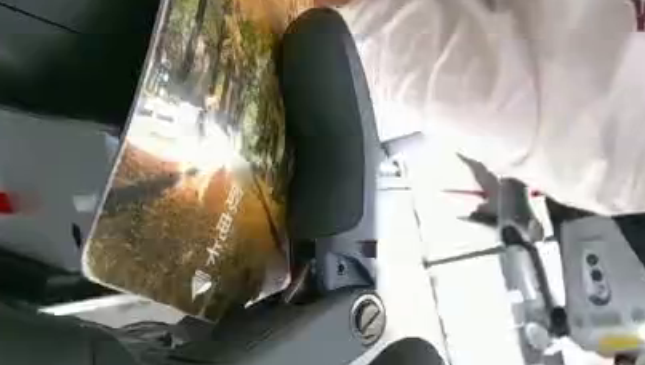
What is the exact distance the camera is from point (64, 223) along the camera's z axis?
1.196 metres

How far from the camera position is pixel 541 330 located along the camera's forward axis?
2.051m

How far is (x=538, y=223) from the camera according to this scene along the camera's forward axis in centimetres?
212.8

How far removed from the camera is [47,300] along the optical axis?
1.089m
